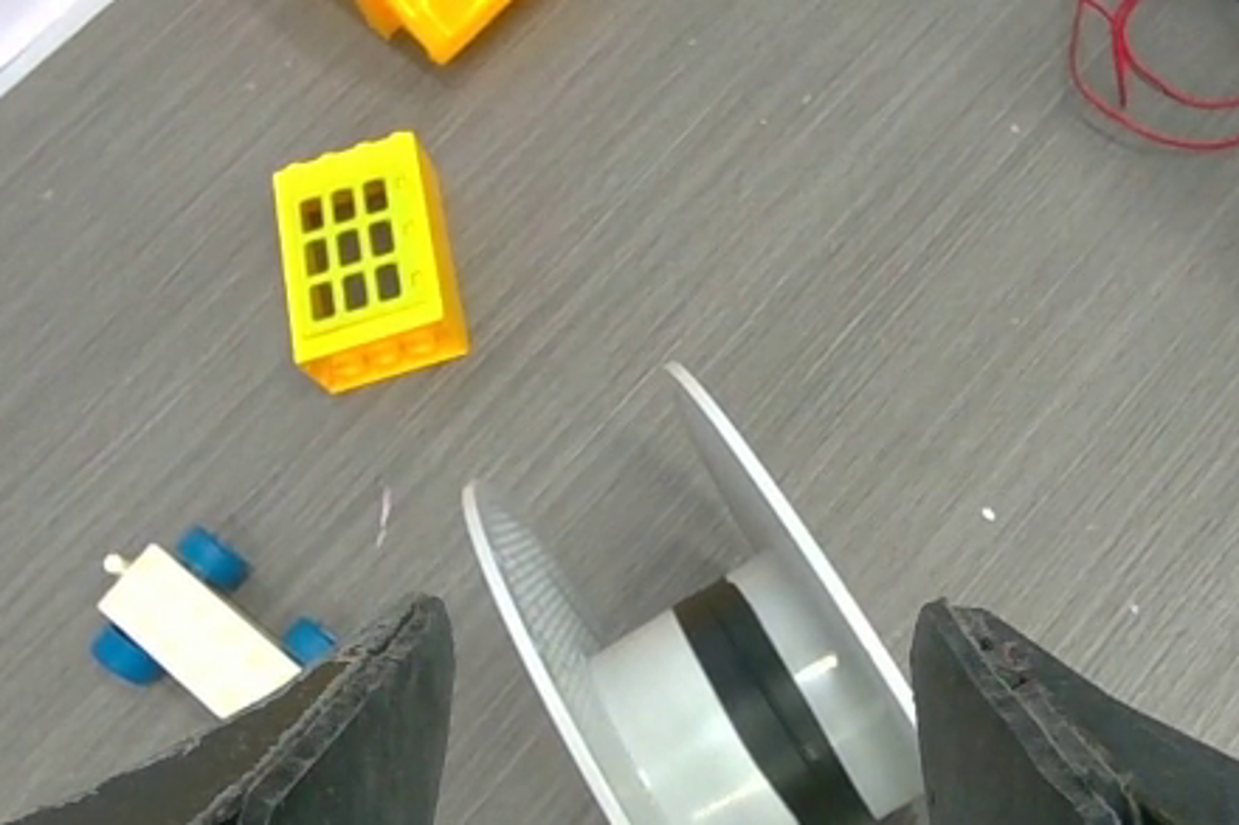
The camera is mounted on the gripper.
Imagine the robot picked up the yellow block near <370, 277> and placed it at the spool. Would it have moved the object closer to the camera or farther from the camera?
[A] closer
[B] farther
A
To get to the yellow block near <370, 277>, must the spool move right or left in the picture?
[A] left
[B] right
A
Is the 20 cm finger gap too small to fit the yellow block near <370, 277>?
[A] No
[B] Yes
A
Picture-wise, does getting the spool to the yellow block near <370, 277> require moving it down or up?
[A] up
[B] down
A
